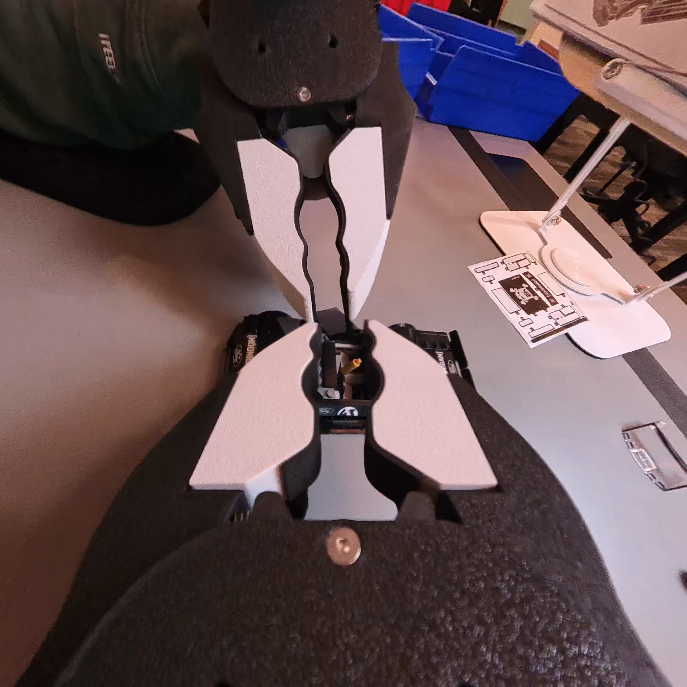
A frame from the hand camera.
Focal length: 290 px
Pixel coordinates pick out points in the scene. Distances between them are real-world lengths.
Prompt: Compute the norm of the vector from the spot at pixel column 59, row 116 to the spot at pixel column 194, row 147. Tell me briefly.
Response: 0.098 meters

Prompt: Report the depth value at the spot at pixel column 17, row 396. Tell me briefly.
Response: I'd say 0.157 meters.

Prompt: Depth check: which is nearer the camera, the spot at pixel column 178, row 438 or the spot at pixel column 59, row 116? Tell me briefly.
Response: The spot at pixel column 178, row 438.

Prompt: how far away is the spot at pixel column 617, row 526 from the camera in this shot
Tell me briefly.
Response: Close to 0.202 meters.

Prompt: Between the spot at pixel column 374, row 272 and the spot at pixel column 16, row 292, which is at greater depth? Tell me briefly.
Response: That's the spot at pixel column 16, row 292.

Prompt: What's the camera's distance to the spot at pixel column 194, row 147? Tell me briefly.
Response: It's 0.279 meters away.

